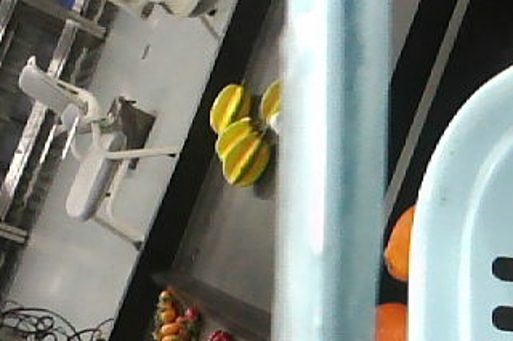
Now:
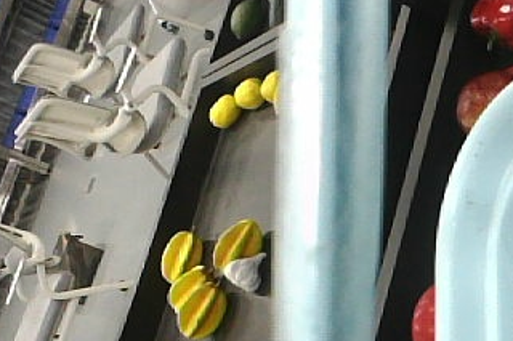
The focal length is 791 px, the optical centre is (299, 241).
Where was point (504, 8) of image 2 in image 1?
out of view
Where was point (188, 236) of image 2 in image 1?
[237, 89]
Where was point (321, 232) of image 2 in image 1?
moved
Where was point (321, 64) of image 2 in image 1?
moved
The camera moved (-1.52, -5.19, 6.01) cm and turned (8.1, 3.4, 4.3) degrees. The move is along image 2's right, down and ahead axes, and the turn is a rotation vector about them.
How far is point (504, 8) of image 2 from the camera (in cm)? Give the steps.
Match in image 1: out of view, so can't triangulate
Depth ~ 83.0 cm
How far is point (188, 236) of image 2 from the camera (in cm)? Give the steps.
Match in image 1: (237, 89)
Lens distortion: small
Without the rotation = (237, 89) rotated by (-8.1, -3.4, -4.3) degrees = (184, 209)
Parallax in y = 209 - 236 = -27 px
Pixels from centre = 209 - 241 = -32 px
Depth = (focal length * move down - pixels from centre * move ahead) / parallax = (791 * (-5.19) - (-32) * 6.01) / (-27) = (-4105.29 - (-192.32)) / (-27) = -3912.97 / (-27) = 144.9 cm
